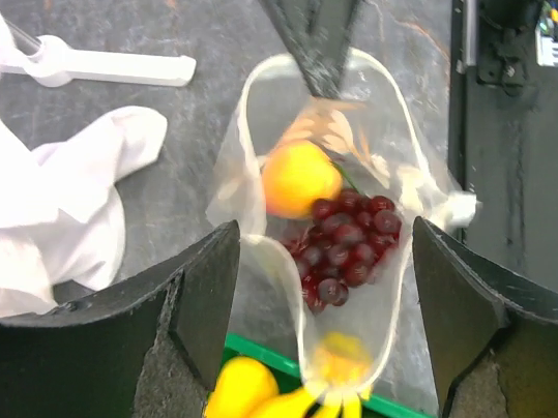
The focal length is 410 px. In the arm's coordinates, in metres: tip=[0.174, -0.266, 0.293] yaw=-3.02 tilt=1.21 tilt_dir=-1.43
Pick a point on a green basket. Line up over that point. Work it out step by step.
Green basket: at (380, 411)
Going straight down, the gripper lands at: (350, 287)
Error right in the picture ≈ 0.024 m
Error up in the picture ≈ -0.104 m
Picture right, in the arm's axes = (cos(yaw), sin(yaw)) = (cos(-3.02), sin(-3.02)) = (-0.993, -0.121)
Picture up, in the arm's axes = (-sin(yaw), cos(yaw)) = (0.121, -0.993)
Move = error right × picture right + error up × picture up = 0.024 × (-0.993, -0.121) + (-0.104) × (0.121, -0.993) = (-0.036, 0.100) m
New position = tip + move = (0.174, -0.266) + (-0.036, 0.100) = (0.138, -0.166) m
Length of the move = √((-0.036)² + 0.100²) = 0.106 m
Already lined up (within 0.02 m)? 0.106 ≥ 0.02, so no
